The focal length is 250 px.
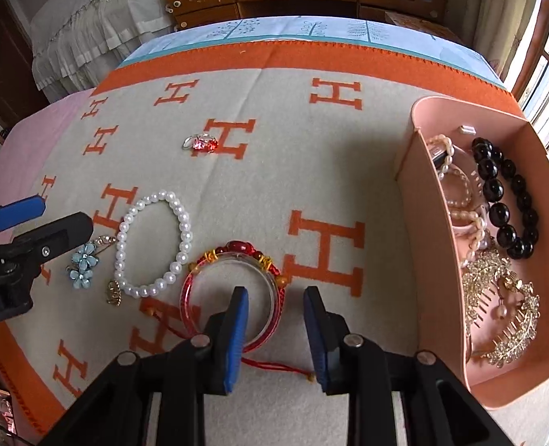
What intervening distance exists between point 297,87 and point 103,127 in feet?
0.79

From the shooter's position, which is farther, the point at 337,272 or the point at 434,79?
the point at 434,79

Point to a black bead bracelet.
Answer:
(505, 198)

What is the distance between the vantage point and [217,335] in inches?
3.31

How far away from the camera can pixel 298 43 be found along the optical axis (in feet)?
0.82

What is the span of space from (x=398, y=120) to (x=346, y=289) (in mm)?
146

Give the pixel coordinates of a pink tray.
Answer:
(408, 177)

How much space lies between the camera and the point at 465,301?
106 millimetres

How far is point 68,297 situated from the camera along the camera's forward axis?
14.9 cm

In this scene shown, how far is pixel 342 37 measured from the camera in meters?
0.25

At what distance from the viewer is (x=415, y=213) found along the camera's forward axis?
0.12m

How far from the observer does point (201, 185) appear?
0.561 feet

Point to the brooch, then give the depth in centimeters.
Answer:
(83, 264), 14.4 centimeters

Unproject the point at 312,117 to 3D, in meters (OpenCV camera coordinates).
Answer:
(0.031, -0.085, 0.185)

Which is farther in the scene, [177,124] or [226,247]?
[177,124]

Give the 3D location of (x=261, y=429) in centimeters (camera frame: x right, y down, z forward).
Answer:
(-0.7, 11.2, 10.0)

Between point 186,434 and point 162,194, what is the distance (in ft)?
0.53

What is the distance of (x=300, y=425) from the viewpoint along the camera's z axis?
3.89 inches

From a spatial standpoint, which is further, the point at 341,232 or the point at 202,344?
the point at 341,232

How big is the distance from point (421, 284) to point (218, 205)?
13.4 centimetres

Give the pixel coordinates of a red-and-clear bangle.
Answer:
(200, 274)
